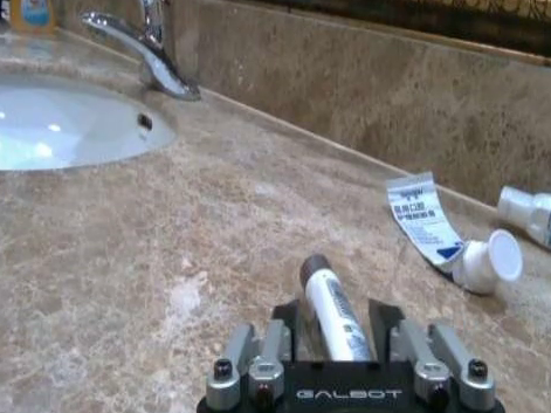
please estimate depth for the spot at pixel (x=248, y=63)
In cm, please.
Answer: ~63.4 cm
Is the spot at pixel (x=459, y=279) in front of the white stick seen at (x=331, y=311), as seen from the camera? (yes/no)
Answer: no
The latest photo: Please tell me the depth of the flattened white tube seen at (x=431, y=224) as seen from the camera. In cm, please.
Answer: ~34.0 cm
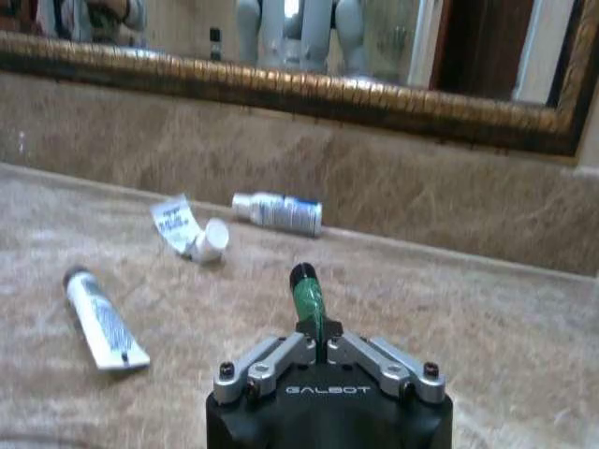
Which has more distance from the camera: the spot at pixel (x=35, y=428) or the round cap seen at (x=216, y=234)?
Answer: the round cap seen at (x=216, y=234)
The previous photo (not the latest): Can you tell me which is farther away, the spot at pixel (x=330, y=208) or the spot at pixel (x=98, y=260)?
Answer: the spot at pixel (x=330, y=208)
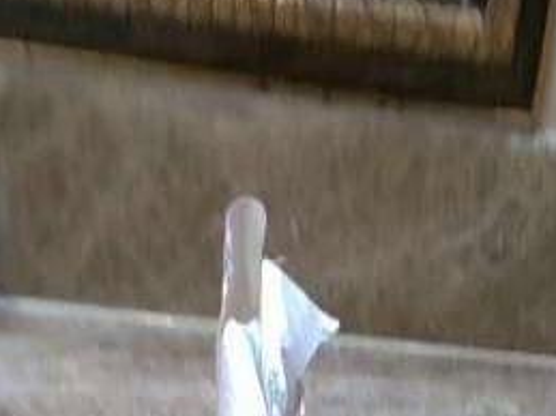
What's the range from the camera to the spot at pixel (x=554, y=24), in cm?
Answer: ~48.4 cm
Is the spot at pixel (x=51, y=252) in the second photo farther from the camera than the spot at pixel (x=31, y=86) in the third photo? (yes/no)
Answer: no
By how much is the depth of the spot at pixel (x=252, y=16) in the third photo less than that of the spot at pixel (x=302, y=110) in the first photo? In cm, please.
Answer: 12.6 cm
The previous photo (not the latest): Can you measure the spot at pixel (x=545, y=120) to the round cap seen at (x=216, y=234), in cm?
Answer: ~45.6 cm
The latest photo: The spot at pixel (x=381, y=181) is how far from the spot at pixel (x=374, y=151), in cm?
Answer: ~1.6 cm
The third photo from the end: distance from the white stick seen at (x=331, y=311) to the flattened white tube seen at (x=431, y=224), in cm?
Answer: ~17.9 cm
